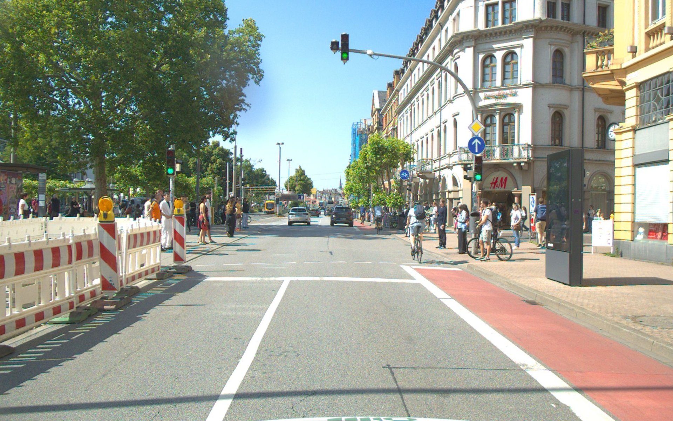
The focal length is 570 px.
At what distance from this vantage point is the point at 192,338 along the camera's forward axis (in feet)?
21.6

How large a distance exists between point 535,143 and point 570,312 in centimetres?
3034

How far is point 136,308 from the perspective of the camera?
8.58 metres

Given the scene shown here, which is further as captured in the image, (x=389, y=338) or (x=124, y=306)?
(x=124, y=306)

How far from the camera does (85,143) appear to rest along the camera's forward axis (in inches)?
1231

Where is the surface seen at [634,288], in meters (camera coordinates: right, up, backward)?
(5.46, -1.44, -10.56)

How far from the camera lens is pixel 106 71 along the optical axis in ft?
91.2

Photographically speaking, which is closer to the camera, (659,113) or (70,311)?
(70,311)

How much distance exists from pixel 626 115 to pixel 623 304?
10.8m

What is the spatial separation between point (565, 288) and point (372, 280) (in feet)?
12.1

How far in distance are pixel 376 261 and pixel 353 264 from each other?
1224mm

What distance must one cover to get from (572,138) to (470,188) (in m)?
7.41

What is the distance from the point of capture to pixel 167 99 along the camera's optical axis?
31.3m

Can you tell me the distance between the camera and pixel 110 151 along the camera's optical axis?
3100 centimetres

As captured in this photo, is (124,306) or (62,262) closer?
(62,262)

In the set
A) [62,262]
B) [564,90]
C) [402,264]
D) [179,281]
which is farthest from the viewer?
[564,90]

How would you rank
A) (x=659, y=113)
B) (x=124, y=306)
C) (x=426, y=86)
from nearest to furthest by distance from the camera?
1. (x=124, y=306)
2. (x=659, y=113)
3. (x=426, y=86)

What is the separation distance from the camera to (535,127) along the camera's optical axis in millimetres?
37273

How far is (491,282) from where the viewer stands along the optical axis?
39.5ft

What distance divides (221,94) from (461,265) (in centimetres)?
2069

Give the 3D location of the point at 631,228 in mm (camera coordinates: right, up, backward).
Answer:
(8897, -616, -17406)

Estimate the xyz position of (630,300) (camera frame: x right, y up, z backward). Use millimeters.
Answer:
(4681, -1441, -9187)

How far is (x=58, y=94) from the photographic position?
1542 inches
